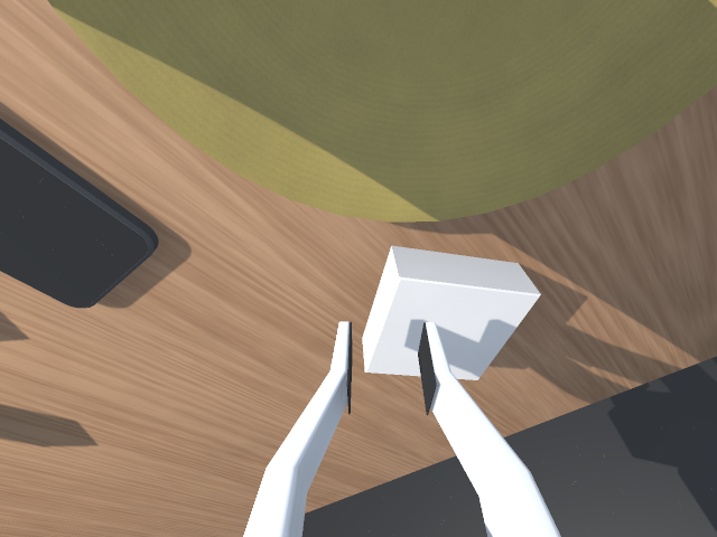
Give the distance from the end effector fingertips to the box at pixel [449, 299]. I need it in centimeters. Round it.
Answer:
4
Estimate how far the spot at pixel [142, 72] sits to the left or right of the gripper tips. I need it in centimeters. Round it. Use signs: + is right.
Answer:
-8
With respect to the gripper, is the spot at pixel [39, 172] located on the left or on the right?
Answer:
left
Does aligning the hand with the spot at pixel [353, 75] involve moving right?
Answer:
no
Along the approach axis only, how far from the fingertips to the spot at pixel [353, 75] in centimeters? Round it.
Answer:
4
